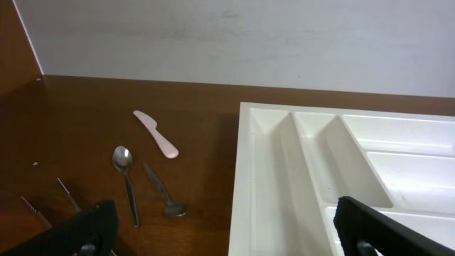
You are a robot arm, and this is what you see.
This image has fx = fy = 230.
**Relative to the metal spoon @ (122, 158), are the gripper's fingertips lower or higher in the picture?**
Lower

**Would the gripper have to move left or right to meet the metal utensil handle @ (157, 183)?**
Left

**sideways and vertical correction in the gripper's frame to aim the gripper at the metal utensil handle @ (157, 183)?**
Left: 3.9 inches, then down: 5.5 inches

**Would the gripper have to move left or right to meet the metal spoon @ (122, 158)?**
Left

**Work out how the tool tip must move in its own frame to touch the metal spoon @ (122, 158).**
Left: 6.3 inches, then down: 4.8 inches, then forward: 8.7 inches

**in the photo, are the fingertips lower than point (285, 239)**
No

